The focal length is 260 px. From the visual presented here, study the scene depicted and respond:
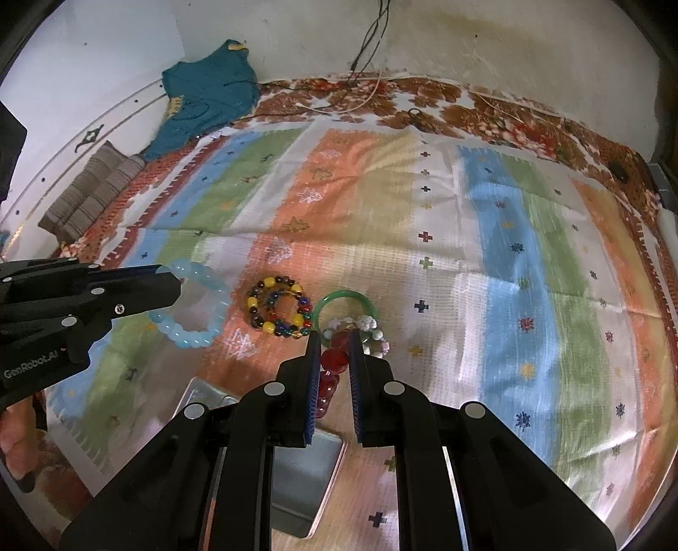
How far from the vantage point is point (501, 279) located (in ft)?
0.94

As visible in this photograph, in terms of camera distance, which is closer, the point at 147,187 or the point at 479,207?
the point at 479,207

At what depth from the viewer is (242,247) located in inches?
13.82

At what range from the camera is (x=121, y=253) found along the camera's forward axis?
39.1 cm

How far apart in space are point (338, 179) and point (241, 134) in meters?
0.41

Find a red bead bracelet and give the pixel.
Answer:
(333,360)

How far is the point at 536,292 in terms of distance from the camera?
0.27 m

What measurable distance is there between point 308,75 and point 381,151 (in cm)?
63.4

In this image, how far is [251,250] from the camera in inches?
13.75

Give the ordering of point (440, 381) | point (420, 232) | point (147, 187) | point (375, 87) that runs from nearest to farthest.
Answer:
point (440, 381) → point (420, 232) → point (147, 187) → point (375, 87)

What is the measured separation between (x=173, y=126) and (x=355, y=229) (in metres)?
0.79

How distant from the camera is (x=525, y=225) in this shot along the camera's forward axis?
34.3 cm

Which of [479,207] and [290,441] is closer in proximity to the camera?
[290,441]

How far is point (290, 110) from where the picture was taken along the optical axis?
677mm

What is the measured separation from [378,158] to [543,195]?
1.179 ft

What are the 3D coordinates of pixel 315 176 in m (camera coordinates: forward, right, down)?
(0.448, -0.042, -0.183)

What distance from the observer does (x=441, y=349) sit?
0.25 metres

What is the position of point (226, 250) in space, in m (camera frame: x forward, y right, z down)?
(0.352, -0.162, -0.039)
